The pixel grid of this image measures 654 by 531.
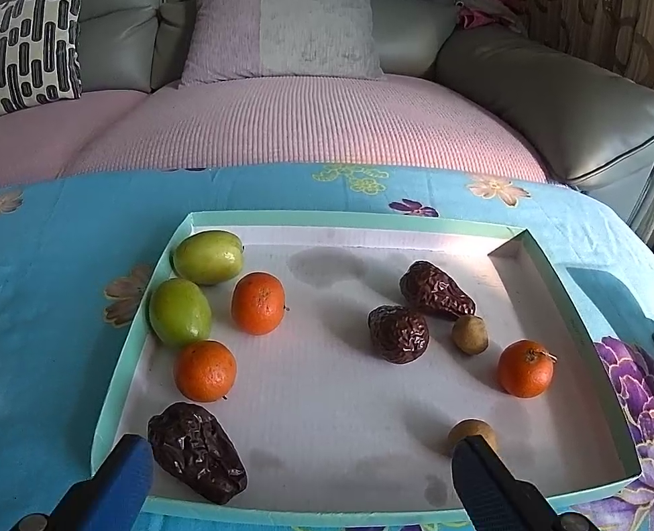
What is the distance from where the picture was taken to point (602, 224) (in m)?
0.421

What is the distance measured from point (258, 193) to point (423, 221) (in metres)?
0.164

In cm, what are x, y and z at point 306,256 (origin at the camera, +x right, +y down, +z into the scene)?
(-1.6, -0.7, 32.6)

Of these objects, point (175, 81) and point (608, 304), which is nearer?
point (608, 304)

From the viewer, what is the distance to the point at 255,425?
20.7 centimetres

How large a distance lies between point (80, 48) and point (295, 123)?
723 mm

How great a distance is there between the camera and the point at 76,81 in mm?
768

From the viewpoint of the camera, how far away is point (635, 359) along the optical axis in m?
0.255

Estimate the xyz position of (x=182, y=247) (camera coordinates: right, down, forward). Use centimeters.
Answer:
(-10.1, -1.4, 27.8)

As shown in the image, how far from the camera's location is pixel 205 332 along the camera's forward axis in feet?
0.775

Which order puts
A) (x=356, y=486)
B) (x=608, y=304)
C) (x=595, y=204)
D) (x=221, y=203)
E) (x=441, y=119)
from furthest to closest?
(x=441, y=119) → (x=595, y=204) → (x=221, y=203) → (x=608, y=304) → (x=356, y=486)

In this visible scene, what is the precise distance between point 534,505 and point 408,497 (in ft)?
0.424

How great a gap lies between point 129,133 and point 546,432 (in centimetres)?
63.6

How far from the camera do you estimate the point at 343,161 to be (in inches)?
20.14

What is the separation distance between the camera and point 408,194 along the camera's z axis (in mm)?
415

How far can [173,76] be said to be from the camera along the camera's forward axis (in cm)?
91.0

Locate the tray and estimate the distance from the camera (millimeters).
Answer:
[131,357], 215 millimeters
